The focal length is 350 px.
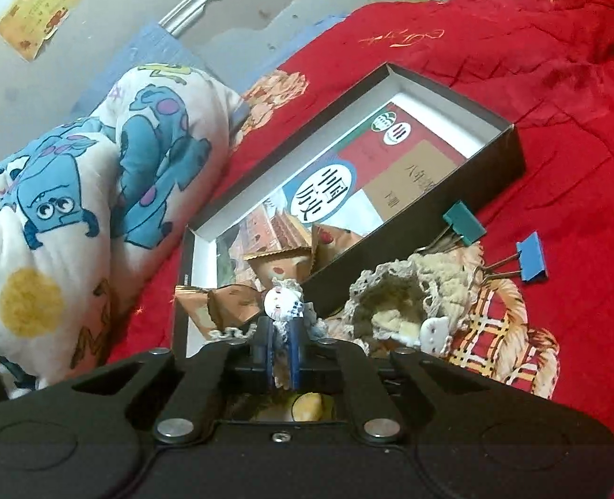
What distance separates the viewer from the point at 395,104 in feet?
1.144

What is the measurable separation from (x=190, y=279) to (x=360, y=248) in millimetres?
229

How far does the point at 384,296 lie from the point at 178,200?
1.307 ft

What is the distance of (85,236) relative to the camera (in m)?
0.406

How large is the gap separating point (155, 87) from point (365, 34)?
397mm

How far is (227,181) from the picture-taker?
54.6cm

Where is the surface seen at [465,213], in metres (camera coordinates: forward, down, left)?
(0.204, -0.022, -0.100)

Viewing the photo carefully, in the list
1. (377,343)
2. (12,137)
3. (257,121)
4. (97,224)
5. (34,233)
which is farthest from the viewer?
(12,137)

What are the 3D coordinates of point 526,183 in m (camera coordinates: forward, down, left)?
(0.200, -0.043, -0.149)

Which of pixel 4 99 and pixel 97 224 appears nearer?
pixel 97 224

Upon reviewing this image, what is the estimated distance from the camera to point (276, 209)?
38.3 cm

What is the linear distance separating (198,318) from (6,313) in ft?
0.837

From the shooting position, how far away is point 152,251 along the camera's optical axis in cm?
50.3

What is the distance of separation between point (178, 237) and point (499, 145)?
465 millimetres

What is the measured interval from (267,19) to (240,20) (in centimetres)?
10.0

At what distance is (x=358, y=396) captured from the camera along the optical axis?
69 mm

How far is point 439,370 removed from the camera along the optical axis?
0.081 m

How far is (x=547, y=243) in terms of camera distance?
17.0 centimetres

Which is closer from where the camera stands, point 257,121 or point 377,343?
point 377,343

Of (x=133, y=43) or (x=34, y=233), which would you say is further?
(x=133, y=43)

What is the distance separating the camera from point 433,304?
0.583 feet

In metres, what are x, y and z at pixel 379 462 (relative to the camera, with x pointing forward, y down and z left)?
(0.048, 0.034, -0.012)

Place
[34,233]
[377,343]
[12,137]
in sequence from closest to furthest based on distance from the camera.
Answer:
[377,343], [34,233], [12,137]
